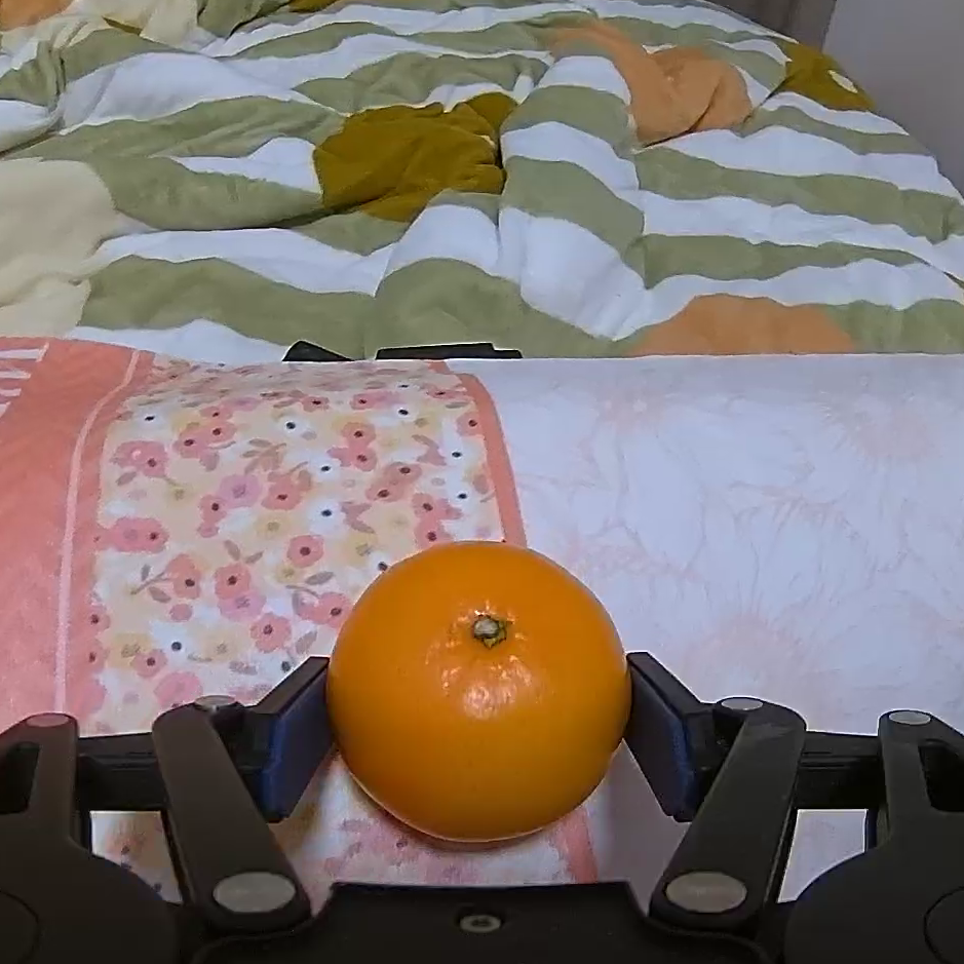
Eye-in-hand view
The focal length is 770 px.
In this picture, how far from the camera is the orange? Somewhere near 12.1 cm.
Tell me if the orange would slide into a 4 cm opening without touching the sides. no
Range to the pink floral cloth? It's 21.7 cm away.
